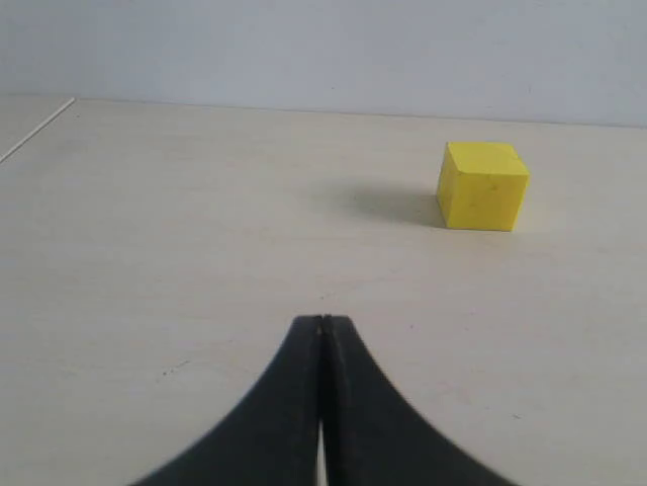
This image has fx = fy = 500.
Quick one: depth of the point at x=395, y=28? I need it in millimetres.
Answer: It's 601 mm away.
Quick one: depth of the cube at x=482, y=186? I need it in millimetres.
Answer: It's 427 mm away.
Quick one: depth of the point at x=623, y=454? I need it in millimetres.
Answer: It's 284 mm away.
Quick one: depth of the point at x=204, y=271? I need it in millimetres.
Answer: It's 400 mm away.
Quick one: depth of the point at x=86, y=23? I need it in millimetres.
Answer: It's 617 mm away.
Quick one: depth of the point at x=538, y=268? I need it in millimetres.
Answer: It's 414 mm away.
